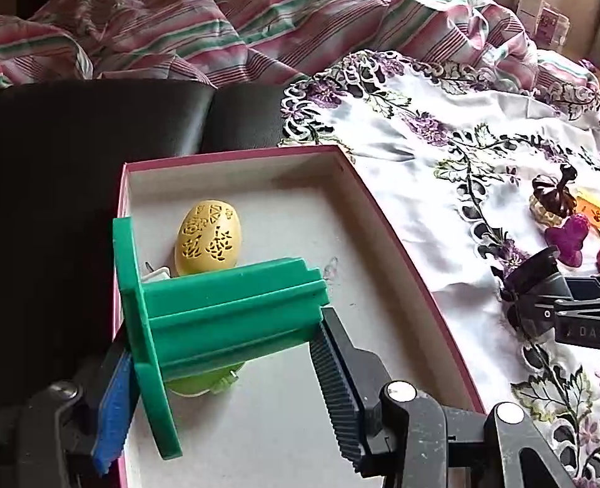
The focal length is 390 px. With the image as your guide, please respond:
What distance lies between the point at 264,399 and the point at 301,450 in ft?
0.121

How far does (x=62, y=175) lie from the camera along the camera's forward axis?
31.3 cm

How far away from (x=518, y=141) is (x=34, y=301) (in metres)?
0.588

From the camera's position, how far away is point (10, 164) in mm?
314

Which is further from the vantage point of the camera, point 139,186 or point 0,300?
point 139,186

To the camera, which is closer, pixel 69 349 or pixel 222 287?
pixel 222 287

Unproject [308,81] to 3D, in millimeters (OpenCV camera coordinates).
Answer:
(17, -207, 464)

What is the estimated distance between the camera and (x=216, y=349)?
102 millimetres

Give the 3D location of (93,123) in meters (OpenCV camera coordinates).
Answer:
(-0.231, -0.137, 0.376)

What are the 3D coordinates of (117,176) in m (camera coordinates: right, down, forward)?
(-0.165, -0.061, 0.320)

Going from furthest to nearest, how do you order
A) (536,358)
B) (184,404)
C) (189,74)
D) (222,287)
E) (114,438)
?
(189,74)
(536,358)
(184,404)
(222,287)
(114,438)

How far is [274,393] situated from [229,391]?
2.5 centimetres

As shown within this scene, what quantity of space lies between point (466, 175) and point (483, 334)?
20.2 centimetres

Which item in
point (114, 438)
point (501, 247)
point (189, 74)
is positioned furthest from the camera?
point (189, 74)

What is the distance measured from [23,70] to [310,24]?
51.8cm

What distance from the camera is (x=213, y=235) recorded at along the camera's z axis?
243 millimetres

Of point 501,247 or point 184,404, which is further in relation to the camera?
point 501,247

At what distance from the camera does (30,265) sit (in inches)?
9.51

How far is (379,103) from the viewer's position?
47.0 centimetres

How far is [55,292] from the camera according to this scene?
0.232m

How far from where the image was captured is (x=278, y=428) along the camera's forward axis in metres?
0.196

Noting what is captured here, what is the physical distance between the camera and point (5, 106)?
1.266 feet

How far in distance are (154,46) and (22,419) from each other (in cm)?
64.6
